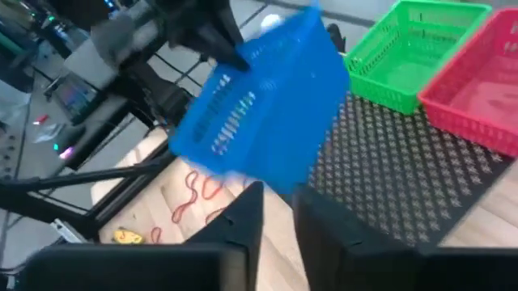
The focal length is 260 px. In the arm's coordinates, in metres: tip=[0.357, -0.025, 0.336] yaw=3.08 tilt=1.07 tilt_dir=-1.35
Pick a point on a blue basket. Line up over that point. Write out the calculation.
Blue basket: pixel (257, 120)
Spot straight below the gripper: (363, 280)
Offset right in the image ≈ -0.023 m
Offset up in the image ≈ 0.070 m
Image right, in the arm's axes = (cos(yaw), sin(yaw)) = (cos(3.08), sin(3.08)) = (-0.998, 0.062)
Image up, in the arm's axes = (-sin(yaw), cos(yaw)) = (-0.062, -0.998)
Move = offset right * image right + offset up * image up = -0.023 * (-0.998, 0.062) + 0.070 * (-0.062, -0.998) = (0.019, -0.071) m
New position = tip + move = (0.357, -0.025) + (0.019, -0.071) = (0.376, -0.096) m
Distance to move = sqrt(0.019^2 + (-0.071)^2) = 0.073 m
Already lined up (within 0.02 m)? 0.073 >= 0.02, so no
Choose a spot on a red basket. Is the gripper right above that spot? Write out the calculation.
Red basket: pixel (468, 97)
Spot straight below the gripper: (363, 280)
Offset right in the image ≈ 0.163 m
Offset up in the image ≈ 0.182 m
Image right, in the arm's axes = (cos(yaw), sin(yaw)) = (cos(3.08), sin(3.08)) = (-0.998, 0.062)
Image up, in the arm's axes = (-sin(yaw), cos(yaw)) = (-0.062, -0.998)
Move = offset right * image right + offset up * image up = 0.163 * (-0.998, 0.062) + 0.182 * (-0.062, -0.998) = (-0.174, -0.172) m
New position = tip + move = (0.357, -0.025) + (-0.174, -0.172) = (0.183, -0.197) m
Distance to move = sqrt((-0.174)^2 + (-0.172)^2) = 0.245 m
Lined up (within 0.02 m)? 0.245 >= 0.02, so no
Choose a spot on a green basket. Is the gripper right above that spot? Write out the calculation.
Green basket: pixel (413, 41)
Spot straight below the gripper: (363, 280)
Offset right in the image ≈ 0.145 m
Offset up in the image ≈ 0.311 m
Image right, in the arm's axes = (cos(yaw), sin(yaw)) = (cos(3.08), sin(3.08)) = (-0.998, 0.062)
Image up, in the arm's axes = (-sin(yaw), cos(yaw)) = (-0.062, -0.998)
Move = offset right * image right + offset up * image up = 0.145 * (-0.998, 0.062) + 0.311 * (-0.062, -0.998) = (-0.164, -0.301) m
New position = tip + move = (0.357, -0.025) + (-0.164, -0.301) = (0.193, -0.326) m
Distance to move = sqrt((-0.164)^2 + (-0.301)^2) = 0.343 m
Lined up (within 0.02 m)? 0.343 >= 0.02, so no
